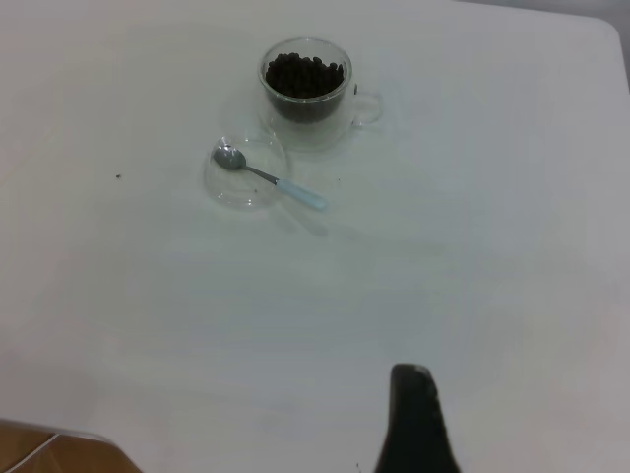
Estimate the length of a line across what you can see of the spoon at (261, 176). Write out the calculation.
Physical size ≈ 12.5 cm
Edge pixels: (214, 149), (320, 210)
Size in the image = √((320 - 214)² + (210 - 149)²) = 122 px
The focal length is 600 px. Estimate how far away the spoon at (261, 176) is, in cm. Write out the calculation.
Depth = focal length × physical size / size in the image = 600 × 12.5 / 122 = 61.5 cm
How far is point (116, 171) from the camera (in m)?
0.58
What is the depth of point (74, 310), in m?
0.51
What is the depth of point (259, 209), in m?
0.56
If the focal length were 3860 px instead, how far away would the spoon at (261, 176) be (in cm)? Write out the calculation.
Depth = focal length × physical size / size in the image = 3860 × 12.5 / 122 = 395.5 cm
